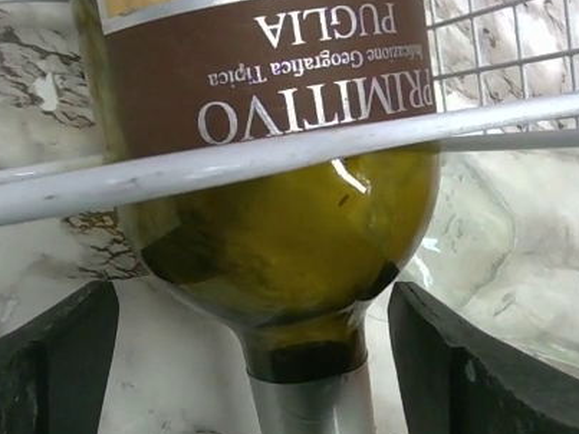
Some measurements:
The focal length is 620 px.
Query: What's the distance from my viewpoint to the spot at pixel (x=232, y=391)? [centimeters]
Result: The camera is 19.1 cm from the spot at pixel (x=232, y=391).
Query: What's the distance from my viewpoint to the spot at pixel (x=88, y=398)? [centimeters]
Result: The camera is 12.5 cm from the spot at pixel (x=88, y=398).
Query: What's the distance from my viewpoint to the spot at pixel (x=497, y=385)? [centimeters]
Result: The camera is 8.4 cm from the spot at pixel (x=497, y=385).
